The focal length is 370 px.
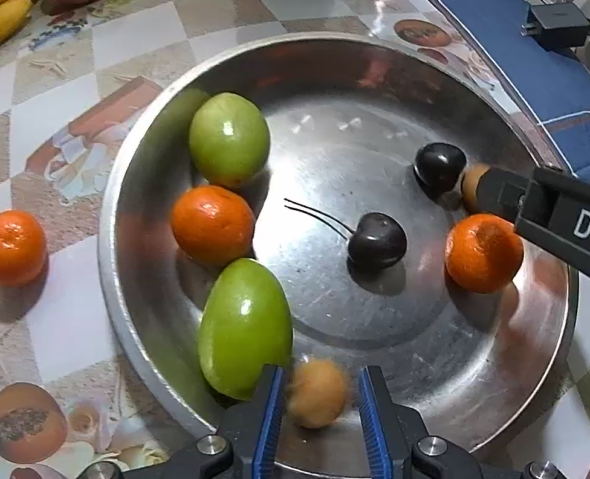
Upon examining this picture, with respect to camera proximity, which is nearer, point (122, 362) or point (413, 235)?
point (122, 362)

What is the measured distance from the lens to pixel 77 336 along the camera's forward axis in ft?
0.49

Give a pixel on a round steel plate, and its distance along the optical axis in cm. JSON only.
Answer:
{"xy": [432, 372], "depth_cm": 16.3}

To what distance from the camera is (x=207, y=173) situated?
6.43 inches

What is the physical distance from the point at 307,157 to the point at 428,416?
14.6 cm

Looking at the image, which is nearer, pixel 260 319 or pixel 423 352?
pixel 260 319

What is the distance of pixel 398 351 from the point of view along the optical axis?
6.51 inches

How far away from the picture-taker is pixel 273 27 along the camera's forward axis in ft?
0.78

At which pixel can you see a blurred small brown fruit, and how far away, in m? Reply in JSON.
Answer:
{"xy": [315, 391], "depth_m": 0.130}

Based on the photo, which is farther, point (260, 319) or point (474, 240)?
point (474, 240)

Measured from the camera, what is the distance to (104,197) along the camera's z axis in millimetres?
144

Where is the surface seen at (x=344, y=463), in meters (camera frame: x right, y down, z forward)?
(0.018, 0.085, 0.122)

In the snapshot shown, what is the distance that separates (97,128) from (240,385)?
0.553 feet

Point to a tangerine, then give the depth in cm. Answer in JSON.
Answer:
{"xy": [13, 248], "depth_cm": 13.5}

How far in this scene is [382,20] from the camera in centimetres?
26.1

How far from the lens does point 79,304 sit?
15.7cm

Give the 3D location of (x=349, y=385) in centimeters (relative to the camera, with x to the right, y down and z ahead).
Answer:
(2.4, 6.5, 15.6)

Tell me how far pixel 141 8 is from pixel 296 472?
12.79 inches

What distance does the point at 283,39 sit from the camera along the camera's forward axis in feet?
0.62

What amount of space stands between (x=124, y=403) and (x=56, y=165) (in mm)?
137
